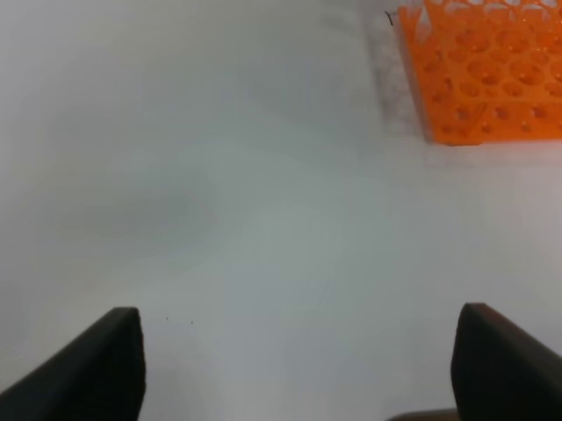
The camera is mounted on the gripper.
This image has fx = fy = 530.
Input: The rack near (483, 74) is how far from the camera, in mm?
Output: Somewhere near 419 millimeters.
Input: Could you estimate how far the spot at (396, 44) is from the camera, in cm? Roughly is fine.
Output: 50 centimeters from the camera.
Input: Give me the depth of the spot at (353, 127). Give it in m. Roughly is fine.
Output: Around 0.44 meters.
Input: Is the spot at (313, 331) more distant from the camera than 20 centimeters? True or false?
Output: true
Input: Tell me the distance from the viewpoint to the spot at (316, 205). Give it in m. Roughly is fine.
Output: It's roughly 0.39 meters from the lens.
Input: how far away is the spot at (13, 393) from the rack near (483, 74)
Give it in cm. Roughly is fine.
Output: Just about 41 centimeters.
